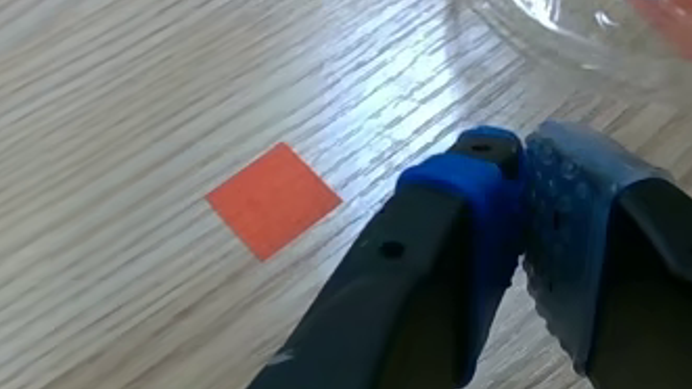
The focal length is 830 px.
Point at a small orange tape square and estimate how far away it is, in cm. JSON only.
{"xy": [279, 199], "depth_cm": 16.5}
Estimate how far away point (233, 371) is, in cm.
14.7
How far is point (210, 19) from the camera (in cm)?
18.9
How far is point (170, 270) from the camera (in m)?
0.158
